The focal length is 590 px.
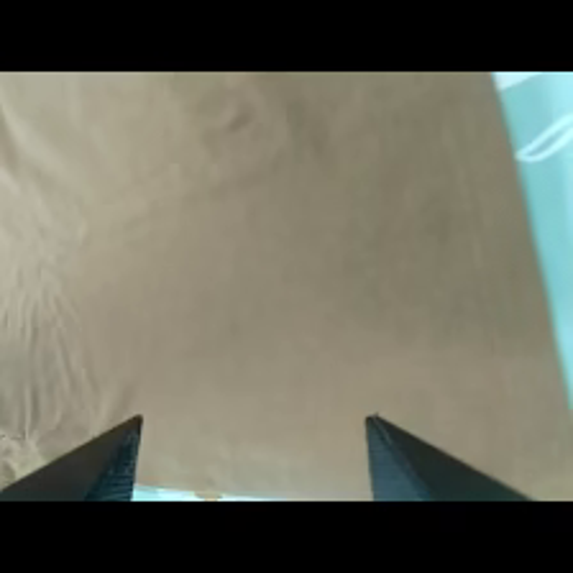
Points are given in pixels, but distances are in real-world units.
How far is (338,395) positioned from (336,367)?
1.3 cm

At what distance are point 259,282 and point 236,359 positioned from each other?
4.9 centimetres

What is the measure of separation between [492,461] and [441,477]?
8.3cm

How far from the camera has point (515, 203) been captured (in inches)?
7.29

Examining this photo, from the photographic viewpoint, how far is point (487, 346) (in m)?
0.204

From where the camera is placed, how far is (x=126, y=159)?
1.086ft

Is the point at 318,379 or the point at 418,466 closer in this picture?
the point at 418,466

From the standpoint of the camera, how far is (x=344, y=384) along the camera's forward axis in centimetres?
25.8

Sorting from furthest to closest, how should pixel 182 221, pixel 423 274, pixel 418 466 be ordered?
pixel 182 221 > pixel 423 274 > pixel 418 466

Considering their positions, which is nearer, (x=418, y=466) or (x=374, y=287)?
(x=418, y=466)

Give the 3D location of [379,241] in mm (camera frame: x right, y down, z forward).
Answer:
(50, -29, 225)

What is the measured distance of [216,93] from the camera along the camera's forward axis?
0.267m

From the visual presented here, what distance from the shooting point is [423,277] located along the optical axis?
215 millimetres

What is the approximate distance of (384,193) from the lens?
0.716ft

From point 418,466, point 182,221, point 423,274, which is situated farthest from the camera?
point 182,221

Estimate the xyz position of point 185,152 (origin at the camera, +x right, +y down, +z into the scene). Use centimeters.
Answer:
(-3.2, -8.3, 29.3)

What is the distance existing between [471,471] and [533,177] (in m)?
0.093

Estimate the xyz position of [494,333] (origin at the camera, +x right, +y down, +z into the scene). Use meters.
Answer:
(0.084, 0.005, 0.201)

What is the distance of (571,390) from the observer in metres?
0.188

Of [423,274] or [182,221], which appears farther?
[182,221]

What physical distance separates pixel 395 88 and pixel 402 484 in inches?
5.23

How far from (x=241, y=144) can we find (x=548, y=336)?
0.151m

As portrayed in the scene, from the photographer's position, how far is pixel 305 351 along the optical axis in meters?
0.269
